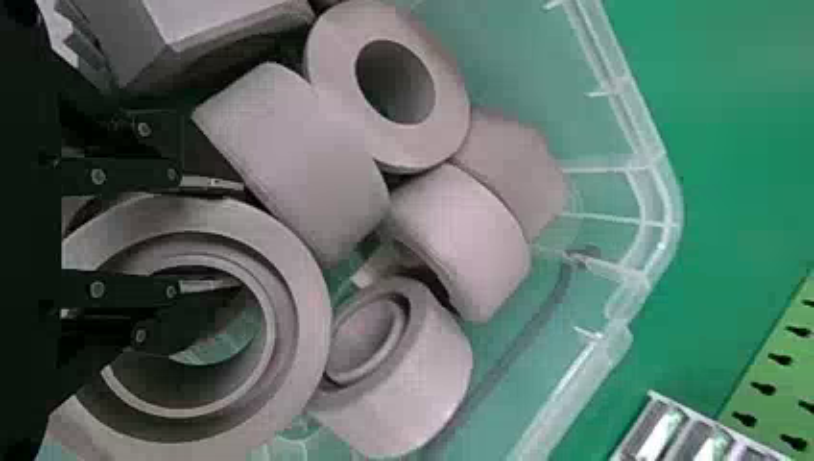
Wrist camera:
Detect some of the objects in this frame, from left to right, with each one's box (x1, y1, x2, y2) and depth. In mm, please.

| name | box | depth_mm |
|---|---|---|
| gray angular part | [73, 0, 313, 92] | 158 |
| clear plastic bin | [250, 0, 682, 461] | 207 |
| green perforated board | [720, 273, 814, 461] | 523 |

